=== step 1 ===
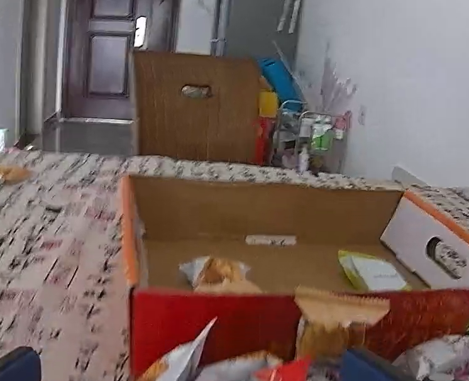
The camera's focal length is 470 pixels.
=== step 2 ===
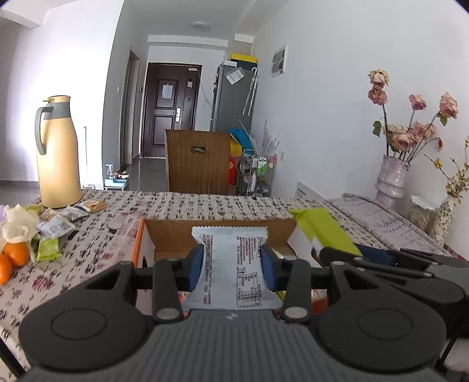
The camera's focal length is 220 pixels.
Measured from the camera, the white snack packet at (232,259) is 0.4 ft away.
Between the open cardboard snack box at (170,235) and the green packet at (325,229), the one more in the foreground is the green packet.
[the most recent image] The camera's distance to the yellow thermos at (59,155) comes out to 1.5 ft.
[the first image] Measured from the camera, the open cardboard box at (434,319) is 1.0 ft away.
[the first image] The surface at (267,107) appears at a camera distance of 8.9 ft.
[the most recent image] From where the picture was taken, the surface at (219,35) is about 11.2 ft away.
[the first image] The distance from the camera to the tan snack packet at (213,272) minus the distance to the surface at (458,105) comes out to -3.4 ft.
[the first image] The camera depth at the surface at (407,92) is 5.7 ft.
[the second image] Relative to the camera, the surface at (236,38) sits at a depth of 10.2 ft.
